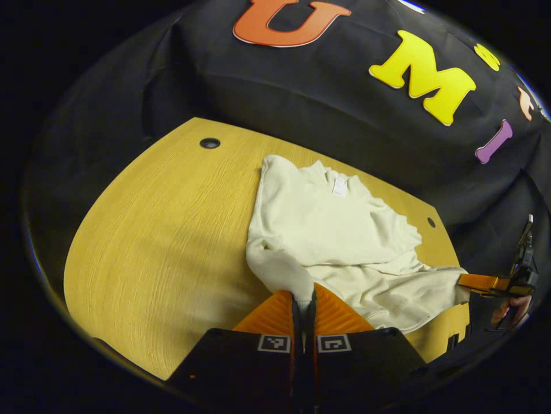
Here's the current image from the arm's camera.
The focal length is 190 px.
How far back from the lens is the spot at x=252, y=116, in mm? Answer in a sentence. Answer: Along the camera's viewing axis, the spot at x=252, y=116 is 505 millimeters out.
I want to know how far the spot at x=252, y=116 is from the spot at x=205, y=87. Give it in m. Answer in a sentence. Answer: A string stretched from the spot at x=252, y=116 to the spot at x=205, y=87 would measure 0.203 meters.
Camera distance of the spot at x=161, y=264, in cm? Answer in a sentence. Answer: The estimated depth of the spot at x=161, y=264 from the camera is 21.6 centimeters.
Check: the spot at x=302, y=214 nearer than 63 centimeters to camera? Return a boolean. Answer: True
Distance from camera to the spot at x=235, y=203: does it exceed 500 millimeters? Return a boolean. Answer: False
